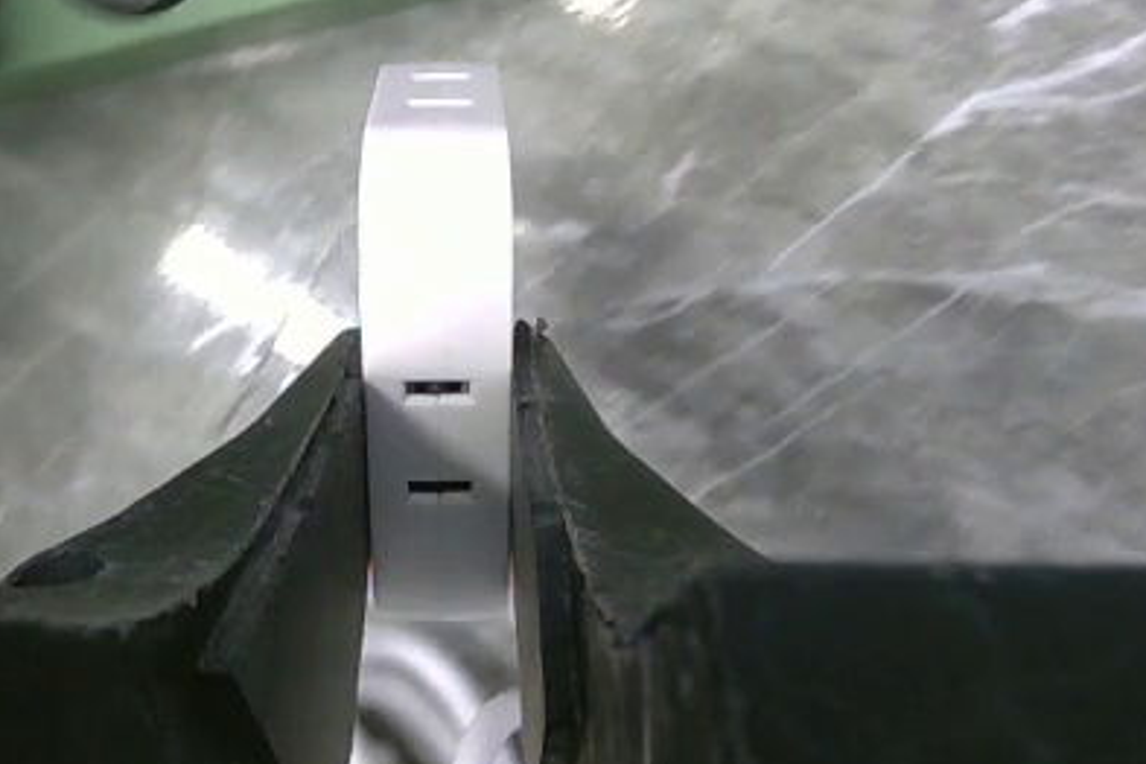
Prompt: From where this photo was taken, how far away is the white charger?
Response: 125 millimetres.

Prompt: What would you say the width of the white charger is?
Response: 16 millimetres.

Prompt: Measure the white charger for me, longest side.
Response: 67 millimetres.

